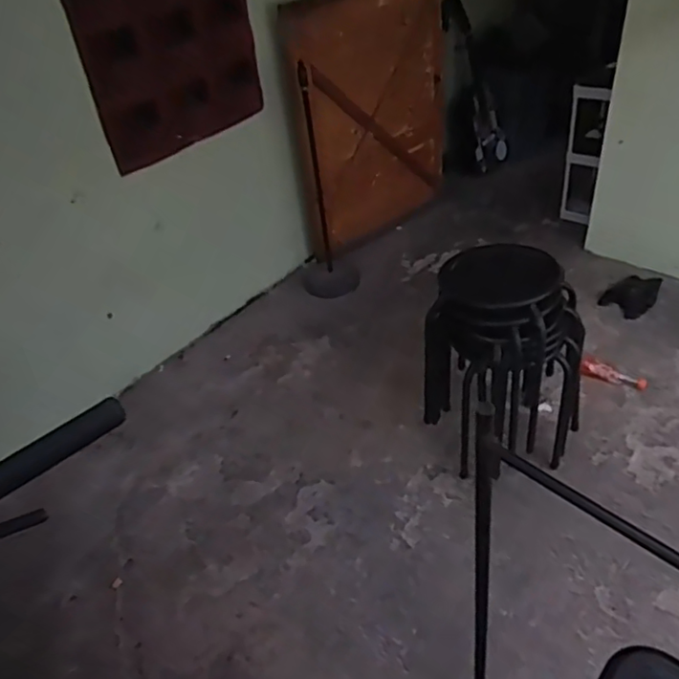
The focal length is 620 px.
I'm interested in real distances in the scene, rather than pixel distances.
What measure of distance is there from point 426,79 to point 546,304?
167.1 cm

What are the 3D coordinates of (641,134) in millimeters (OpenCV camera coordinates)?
(1114, -757, 2290)

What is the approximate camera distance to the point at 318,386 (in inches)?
86.64

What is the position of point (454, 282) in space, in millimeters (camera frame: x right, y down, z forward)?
(294, -145, 1582)

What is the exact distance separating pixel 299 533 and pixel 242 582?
0.194 meters

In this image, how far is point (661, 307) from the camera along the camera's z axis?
7.649 ft

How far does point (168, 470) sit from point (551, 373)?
3.912 ft

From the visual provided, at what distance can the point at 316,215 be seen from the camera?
2606mm

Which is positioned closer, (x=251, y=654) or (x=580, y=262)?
(x=251, y=654)

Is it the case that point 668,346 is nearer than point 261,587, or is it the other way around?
point 261,587

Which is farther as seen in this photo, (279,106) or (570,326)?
(279,106)

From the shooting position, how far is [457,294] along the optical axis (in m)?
1.584

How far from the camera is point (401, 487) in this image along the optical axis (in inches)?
69.92

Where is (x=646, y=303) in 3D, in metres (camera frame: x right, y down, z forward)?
(1.160, -0.136, 2.347)

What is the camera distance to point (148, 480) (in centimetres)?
188.1

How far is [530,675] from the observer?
1.465 metres

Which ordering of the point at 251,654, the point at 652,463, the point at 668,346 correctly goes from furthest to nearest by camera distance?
the point at 668,346
the point at 652,463
the point at 251,654

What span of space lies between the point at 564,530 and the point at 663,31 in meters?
1.629

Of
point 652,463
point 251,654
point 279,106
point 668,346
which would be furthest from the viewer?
point 279,106

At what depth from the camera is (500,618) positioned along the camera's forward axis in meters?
1.494

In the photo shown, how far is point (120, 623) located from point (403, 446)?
3.085 ft

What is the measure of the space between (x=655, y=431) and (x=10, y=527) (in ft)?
5.551

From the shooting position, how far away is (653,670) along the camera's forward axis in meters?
0.654
